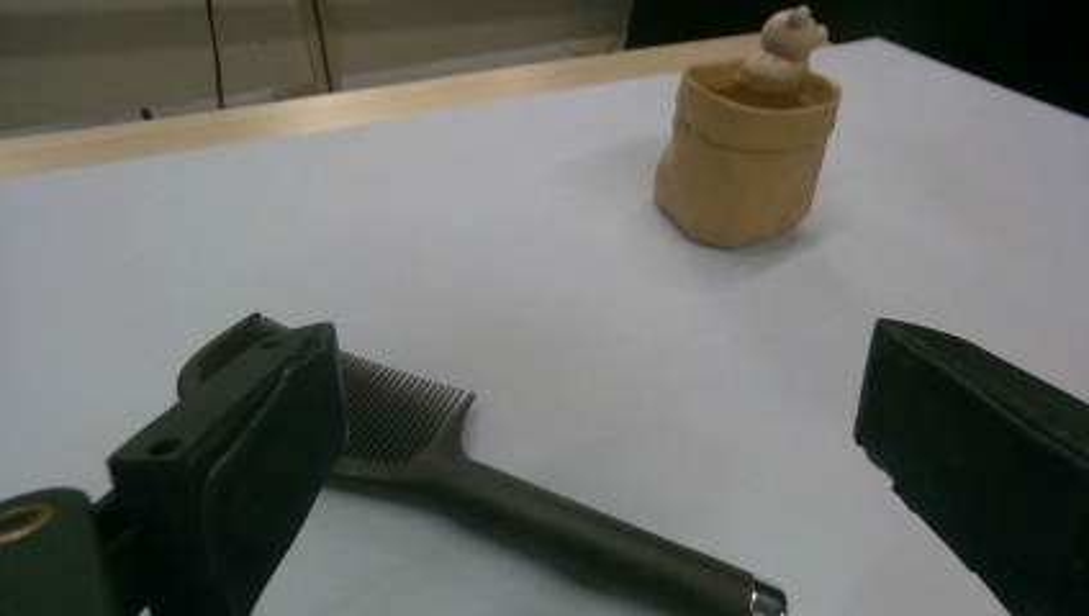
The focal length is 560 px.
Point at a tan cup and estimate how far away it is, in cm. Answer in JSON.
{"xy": [738, 168], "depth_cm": 26.2}
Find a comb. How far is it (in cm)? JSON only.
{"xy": [407, 463], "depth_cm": 18.0}
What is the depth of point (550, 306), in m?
0.255
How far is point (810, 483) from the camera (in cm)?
20.2
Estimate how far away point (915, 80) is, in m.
0.510
